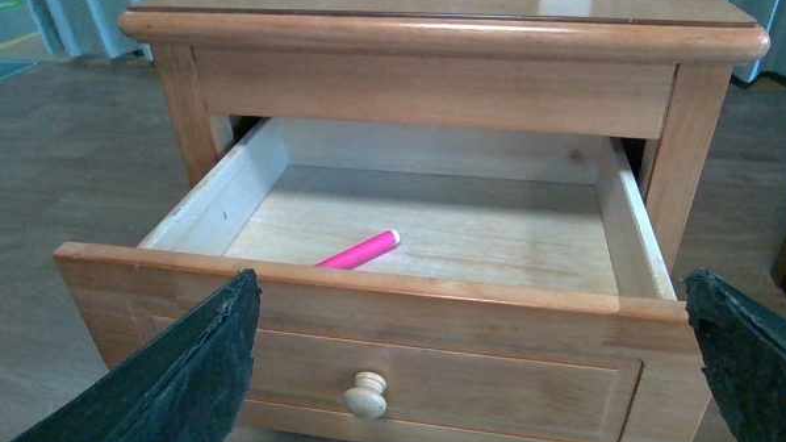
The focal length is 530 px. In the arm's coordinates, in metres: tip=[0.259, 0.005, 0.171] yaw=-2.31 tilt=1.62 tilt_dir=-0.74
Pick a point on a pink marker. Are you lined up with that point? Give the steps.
Pink marker: pixel (358, 250)
Spot straight below the gripper: below the picture
Gap right in the picture ≈ -0.070 m
Gap up in the picture ≈ 0.283 m
Picture right, in the arm's axes = (cos(yaw), sin(yaw)) = (cos(-2.31), sin(-2.31)) = (-0.674, -0.739)
Picture up, in the arm's axes = (-sin(yaw), cos(yaw)) = (0.739, -0.674)
Move = gap right * picture right + gap up * picture up = -0.070 * (-0.674, -0.739) + 0.283 * (0.739, -0.674) = (0.256, -0.139) m
New position = tip + move = (0.259, 0.005) + (0.256, -0.139) = (0.515, -0.134) m
Distance to move = sqrt(0.256^2 + (-0.139)^2) = 0.291 m
Lined up (within 0.02 m)? 0.291 >= 0.02, so no
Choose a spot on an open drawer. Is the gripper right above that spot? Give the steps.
Open drawer: pixel (434, 295)
Spot straight below the gripper: below the picture
Gap right in the picture ≈ -0.005 m
Gap up in the picture ≈ 0.128 m
Picture right, in the arm's axes = (cos(yaw), sin(yaw)) = (cos(-2.31), sin(-2.31)) = (-0.674, -0.739)
Picture up, in the arm's axes = (-sin(yaw), cos(yaw)) = (0.739, -0.674)
Move = gap right * picture right + gap up * picture up = -0.005 * (-0.674, -0.739) + 0.128 * (0.739, -0.674) = (0.098, -0.083) m
New position = tip + move = (0.259, 0.005) + (0.098, -0.083) = (0.357, -0.078) m
Distance to move = sqrt(0.098^2 + (-0.083)^2) = 0.128 m
Lined up (within 0.02 m)? 0.128 >= 0.02, so no
